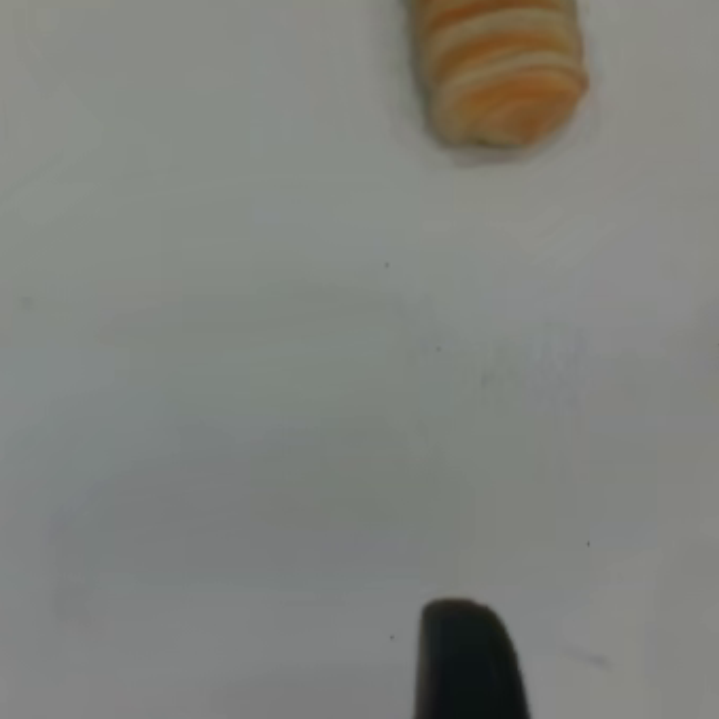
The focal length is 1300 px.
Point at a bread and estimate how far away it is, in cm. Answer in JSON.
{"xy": [493, 5], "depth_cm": 50.6}
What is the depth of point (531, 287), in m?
0.50
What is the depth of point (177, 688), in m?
0.43
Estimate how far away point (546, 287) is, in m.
0.49
